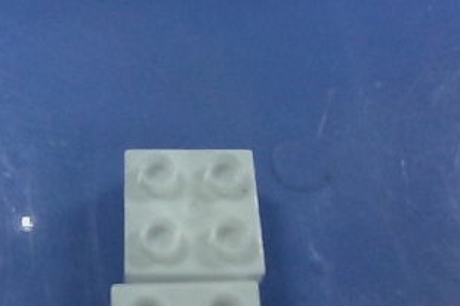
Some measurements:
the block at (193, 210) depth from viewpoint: 6.4 in
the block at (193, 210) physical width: 1.2 in
